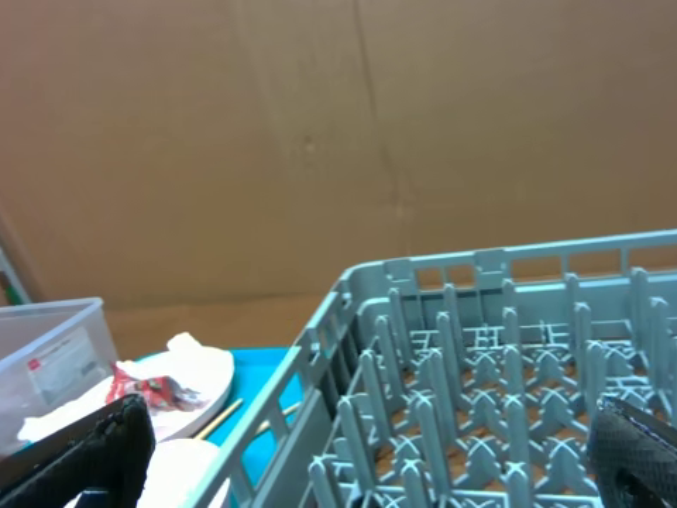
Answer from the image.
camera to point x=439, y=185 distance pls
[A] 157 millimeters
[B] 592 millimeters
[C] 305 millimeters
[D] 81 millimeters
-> B
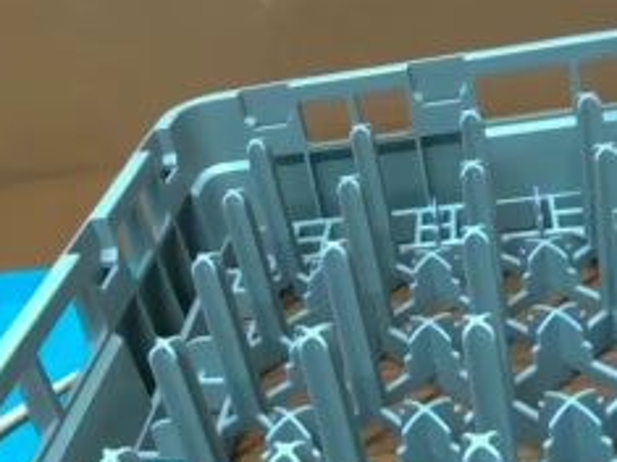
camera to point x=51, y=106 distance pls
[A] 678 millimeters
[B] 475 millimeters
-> A
